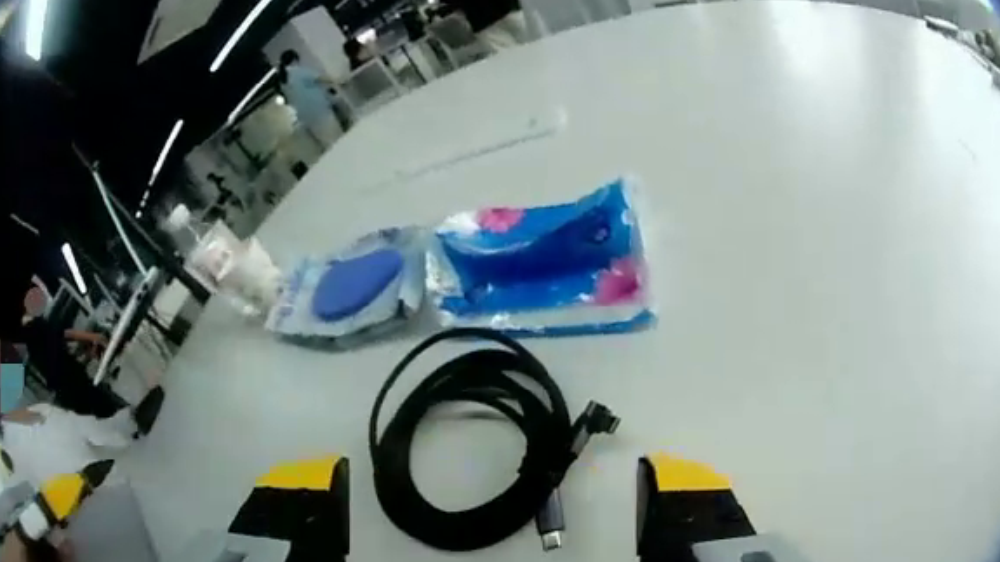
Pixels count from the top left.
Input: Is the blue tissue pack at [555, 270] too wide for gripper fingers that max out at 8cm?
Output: Yep
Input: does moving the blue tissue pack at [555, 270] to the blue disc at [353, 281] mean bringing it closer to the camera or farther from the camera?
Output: Farther
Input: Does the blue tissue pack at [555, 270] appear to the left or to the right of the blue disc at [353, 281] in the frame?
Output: Right
